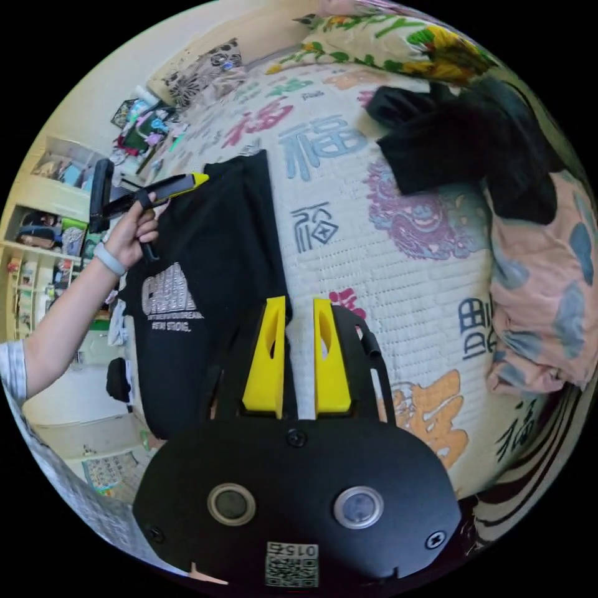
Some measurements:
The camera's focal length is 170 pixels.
depth at the surface at (327, 366) = 7.3 centimeters
lens-to-surface at (287, 213) distance = 21.2 centimeters
viewer distance to the surface at (315, 427) = 4.8 centimeters
spatial distance the surface at (327, 366) to the surface at (248, 382) = 3.5 centimeters
more distant of the surface at (439, 276) / the surface at (333, 355) = The surface at (439, 276)
